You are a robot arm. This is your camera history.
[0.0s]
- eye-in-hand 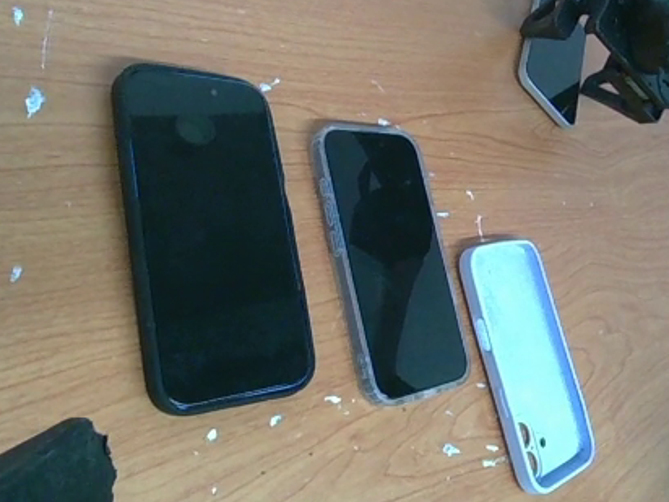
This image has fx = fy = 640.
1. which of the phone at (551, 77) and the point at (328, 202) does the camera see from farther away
The phone at (551, 77)
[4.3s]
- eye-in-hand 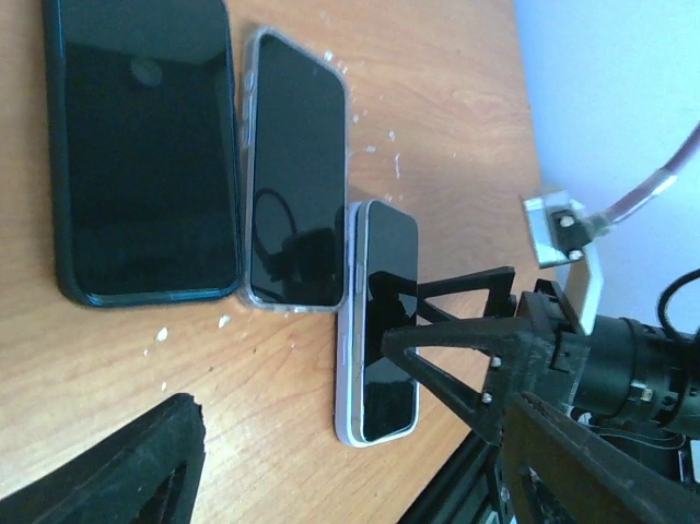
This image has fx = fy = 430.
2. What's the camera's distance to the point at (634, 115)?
61.1 cm
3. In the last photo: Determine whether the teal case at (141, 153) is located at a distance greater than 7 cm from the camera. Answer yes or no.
Yes
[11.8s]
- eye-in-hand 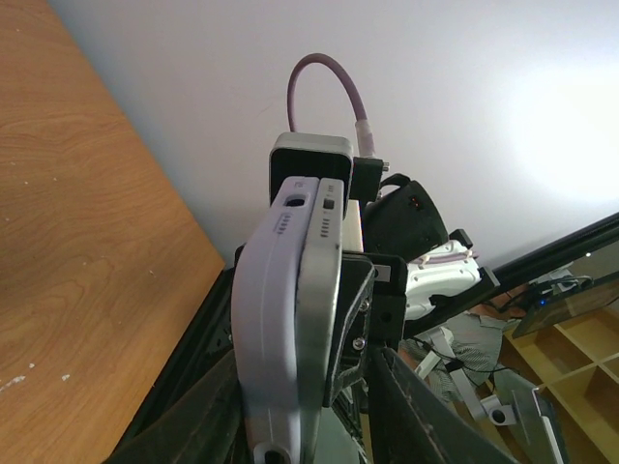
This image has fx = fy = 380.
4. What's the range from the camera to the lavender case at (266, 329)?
7.8 cm
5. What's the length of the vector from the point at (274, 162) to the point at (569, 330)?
438.9 cm
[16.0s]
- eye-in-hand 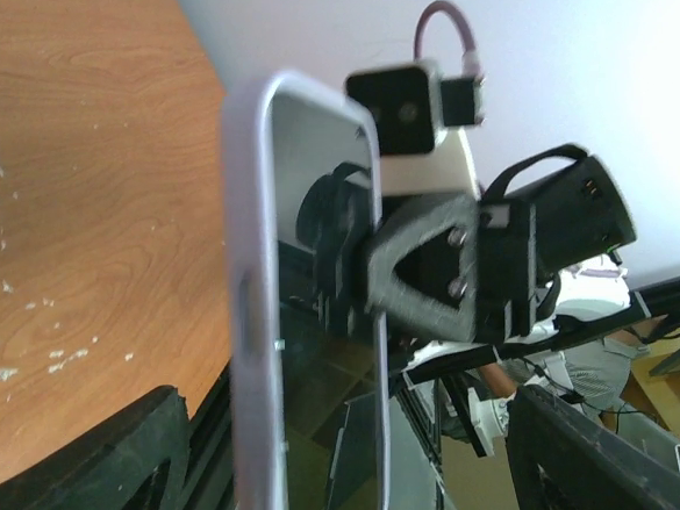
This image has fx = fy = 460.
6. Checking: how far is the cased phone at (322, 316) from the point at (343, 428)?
3.5 cm
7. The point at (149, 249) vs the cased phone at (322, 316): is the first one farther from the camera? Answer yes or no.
Yes
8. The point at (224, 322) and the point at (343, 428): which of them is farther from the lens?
The point at (224, 322)
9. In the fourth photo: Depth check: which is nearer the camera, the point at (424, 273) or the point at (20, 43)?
The point at (424, 273)
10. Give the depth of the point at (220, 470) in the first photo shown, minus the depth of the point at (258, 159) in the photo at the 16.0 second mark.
17.8 cm
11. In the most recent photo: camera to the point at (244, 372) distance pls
9.7 cm
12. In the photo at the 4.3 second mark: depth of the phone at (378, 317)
26.6 cm
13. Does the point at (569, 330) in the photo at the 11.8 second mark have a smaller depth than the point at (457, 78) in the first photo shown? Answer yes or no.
No
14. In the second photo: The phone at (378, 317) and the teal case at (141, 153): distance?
16.0 cm
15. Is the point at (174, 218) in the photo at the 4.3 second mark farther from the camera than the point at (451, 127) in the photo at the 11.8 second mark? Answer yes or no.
No
